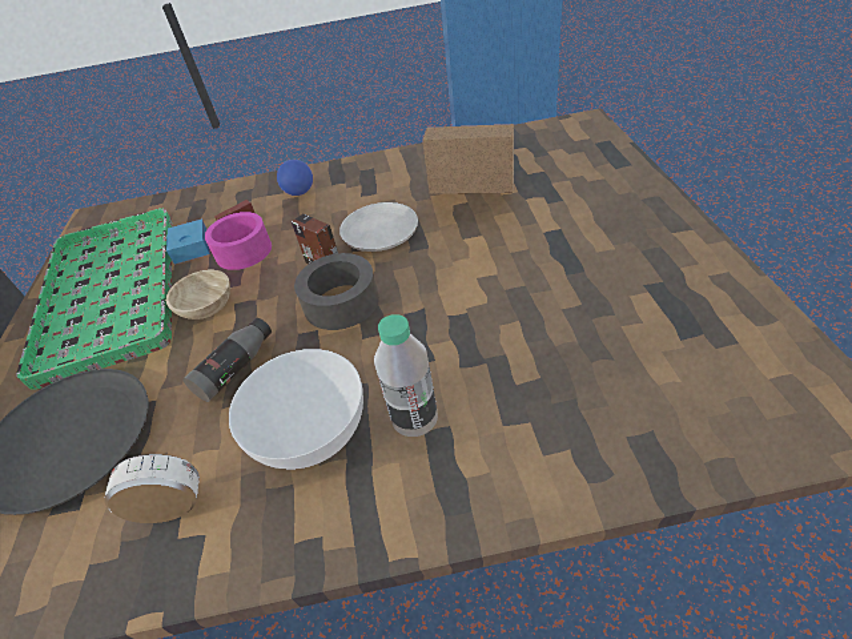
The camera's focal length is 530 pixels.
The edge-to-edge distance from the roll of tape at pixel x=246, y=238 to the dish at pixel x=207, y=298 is 36 millimeters.
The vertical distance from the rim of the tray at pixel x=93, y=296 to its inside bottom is 20 millimeters.
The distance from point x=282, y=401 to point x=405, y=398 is 181 millimeters.
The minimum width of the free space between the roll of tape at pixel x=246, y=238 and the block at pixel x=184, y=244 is 15 millimeters.
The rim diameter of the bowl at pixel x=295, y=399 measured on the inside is 146 millimeters.
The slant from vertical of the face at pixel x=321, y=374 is 31°.
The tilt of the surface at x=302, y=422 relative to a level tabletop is 0°.
